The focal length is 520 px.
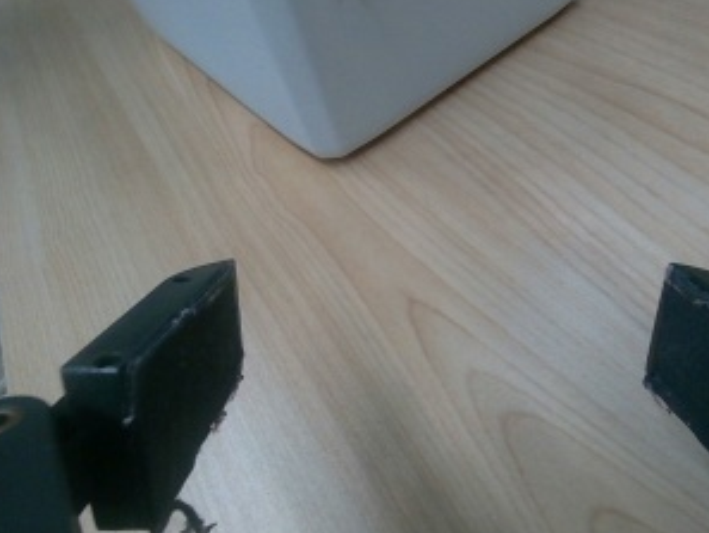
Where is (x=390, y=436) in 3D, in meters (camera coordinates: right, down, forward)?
(0.010, 0.046, 0.139)

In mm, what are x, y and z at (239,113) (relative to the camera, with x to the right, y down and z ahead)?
(-54, -73, 252)

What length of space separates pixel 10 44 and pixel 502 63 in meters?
0.342

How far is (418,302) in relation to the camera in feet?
0.531

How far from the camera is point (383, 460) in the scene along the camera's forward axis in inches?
5.34

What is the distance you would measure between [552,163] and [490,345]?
7.6cm

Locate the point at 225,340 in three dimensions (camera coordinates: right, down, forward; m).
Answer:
(-0.022, 0.013, 0.091)

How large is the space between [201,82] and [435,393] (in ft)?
0.704

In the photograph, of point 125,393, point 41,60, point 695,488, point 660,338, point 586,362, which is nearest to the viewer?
point 125,393

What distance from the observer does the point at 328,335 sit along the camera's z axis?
16.4 cm

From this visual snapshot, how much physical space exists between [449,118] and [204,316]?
0.519ft

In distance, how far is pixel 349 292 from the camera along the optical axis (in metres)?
0.171

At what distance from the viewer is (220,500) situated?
0.463 ft

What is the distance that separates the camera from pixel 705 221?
15.2 cm

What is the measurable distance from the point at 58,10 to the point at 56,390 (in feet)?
1.095

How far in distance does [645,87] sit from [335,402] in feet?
0.548

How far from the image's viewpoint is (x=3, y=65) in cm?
35.4

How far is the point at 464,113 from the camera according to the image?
211 mm

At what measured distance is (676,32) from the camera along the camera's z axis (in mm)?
209

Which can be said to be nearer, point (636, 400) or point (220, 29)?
point (636, 400)

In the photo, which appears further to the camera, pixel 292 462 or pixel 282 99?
pixel 282 99

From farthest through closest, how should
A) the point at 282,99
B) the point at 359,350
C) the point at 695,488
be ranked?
the point at 282,99
the point at 359,350
the point at 695,488
